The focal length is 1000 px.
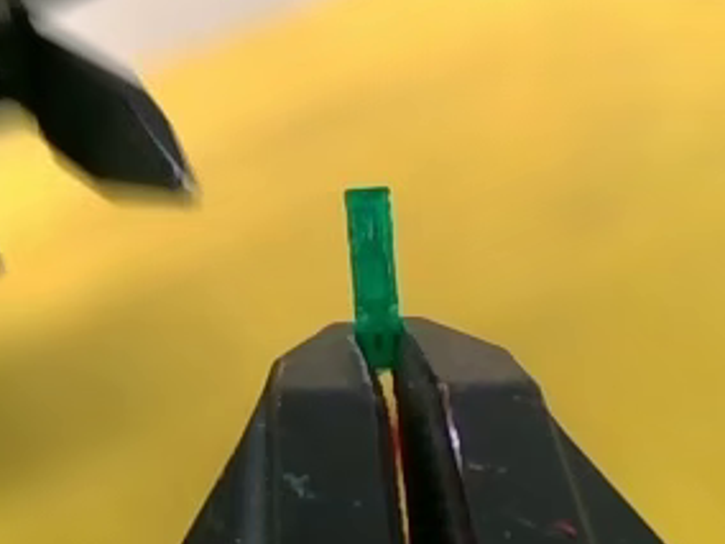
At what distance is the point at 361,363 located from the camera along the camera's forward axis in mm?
83

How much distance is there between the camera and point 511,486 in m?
0.07

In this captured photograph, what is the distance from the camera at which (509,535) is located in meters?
0.07

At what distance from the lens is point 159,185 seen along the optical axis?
223mm

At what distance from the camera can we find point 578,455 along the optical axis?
0.238 feet

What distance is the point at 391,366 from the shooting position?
9.3 cm

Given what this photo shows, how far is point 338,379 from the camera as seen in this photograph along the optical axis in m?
0.08
